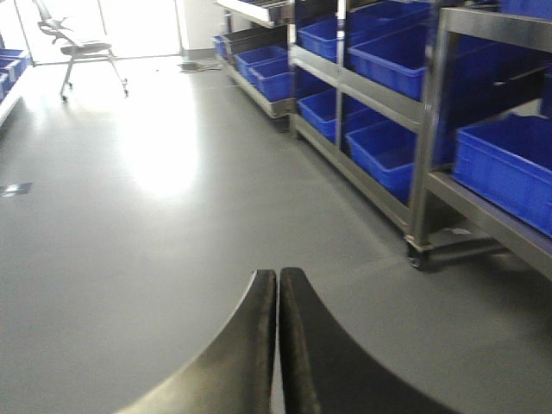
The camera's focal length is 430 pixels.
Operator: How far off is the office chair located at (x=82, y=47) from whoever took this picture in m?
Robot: 3.65 m
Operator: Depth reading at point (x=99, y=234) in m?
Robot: 1.87 m
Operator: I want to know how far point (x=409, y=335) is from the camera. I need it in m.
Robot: 1.30 m
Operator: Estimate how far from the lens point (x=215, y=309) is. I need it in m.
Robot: 1.44 m
